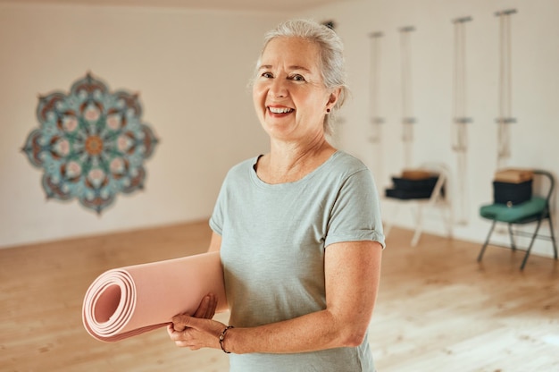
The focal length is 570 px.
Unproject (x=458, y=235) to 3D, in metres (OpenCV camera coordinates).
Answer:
(1.88, 0.52, 6.02)

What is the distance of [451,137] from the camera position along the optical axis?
235 inches

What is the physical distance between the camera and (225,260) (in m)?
1.27

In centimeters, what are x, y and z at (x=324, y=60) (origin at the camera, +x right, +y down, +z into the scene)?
(9, -26, 120)

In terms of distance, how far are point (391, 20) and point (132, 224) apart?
3927mm

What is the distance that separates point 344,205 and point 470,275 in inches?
156

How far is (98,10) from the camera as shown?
665cm

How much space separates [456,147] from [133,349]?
153 inches

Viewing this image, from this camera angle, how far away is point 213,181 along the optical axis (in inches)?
302

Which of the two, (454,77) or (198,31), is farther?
(198,31)

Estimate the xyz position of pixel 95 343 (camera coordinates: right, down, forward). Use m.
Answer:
(-1.13, 0.97, 3.54)

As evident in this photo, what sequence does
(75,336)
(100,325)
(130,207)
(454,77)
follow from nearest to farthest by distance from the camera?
(100,325) < (75,336) < (454,77) < (130,207)

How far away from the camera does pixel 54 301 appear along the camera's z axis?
436 cm

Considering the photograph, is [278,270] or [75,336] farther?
[75,336]

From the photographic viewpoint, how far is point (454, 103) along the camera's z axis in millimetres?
5906

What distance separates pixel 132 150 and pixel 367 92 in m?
2.95

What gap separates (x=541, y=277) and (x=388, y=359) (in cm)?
205

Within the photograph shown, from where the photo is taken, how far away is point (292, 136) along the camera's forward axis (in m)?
1.21

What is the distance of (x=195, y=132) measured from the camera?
7.45 metres

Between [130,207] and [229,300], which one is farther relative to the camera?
[130,207]

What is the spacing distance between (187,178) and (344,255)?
6501 mm

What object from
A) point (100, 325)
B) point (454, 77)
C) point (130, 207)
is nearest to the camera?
point (100, 325)

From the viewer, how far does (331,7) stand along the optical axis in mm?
7359
